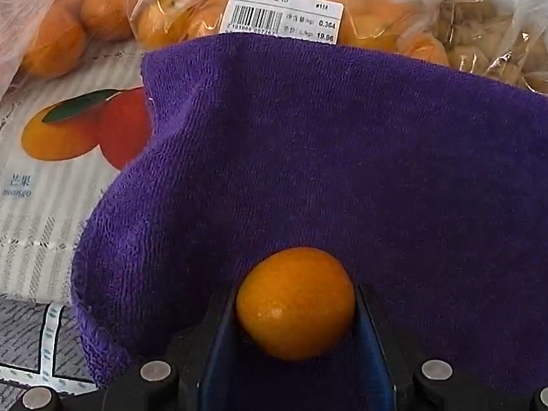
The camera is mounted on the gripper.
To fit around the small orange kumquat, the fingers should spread 3.2 centimeters.
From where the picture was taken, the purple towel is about 15.7 centimeters away.
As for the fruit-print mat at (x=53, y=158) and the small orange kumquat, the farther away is the fruit-print mat.
